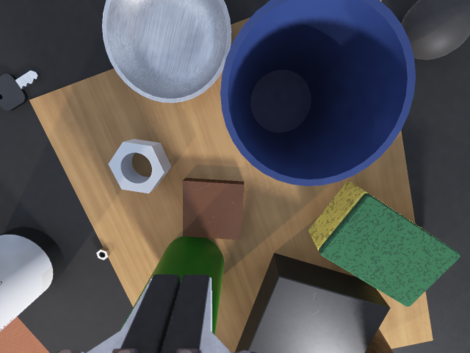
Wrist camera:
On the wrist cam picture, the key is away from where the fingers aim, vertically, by 7.8 cm up.
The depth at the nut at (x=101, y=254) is 23.6 cm.
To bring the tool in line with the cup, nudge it right.
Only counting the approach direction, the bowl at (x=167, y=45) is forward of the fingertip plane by 12.9 cm.
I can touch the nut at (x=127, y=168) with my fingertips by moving 6.8 cm left, 1.7 cm up and 11.9 cm forward.
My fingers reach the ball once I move 14.1 cm right, 11.3 cm up and 9.1 cm forward.
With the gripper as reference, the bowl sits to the left.
